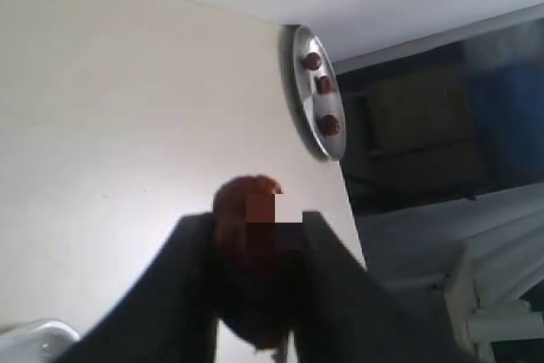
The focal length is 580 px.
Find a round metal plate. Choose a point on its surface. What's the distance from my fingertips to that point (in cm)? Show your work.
Where the fingertips would meet: at (249, 255), depth: about 12.0 cm
Round metal plate: at (318, 105), depth: about 87.1 cm
Forward = object depth - fingertip depth = 87.1 - 12.0 = 75.1 cm
Right of the fingertips: about 11.4 cm
Down from the fingertips: about -2.3 cm
Distance = sqrt(forward^2 + right^2 + down^2) = sqrt(75.1^2 + 11.4^2 + (-2.3)^2) = 76.0 cm
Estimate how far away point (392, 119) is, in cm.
344.2
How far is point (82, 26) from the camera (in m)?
0.407
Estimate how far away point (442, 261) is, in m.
2.010
